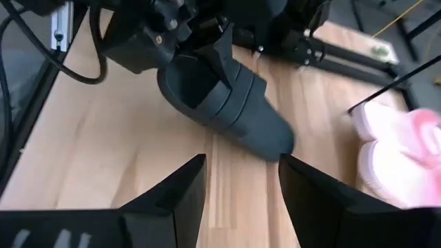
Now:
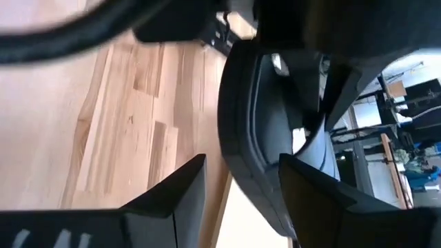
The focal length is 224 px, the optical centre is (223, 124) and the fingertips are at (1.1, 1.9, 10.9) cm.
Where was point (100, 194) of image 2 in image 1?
[228, 230]
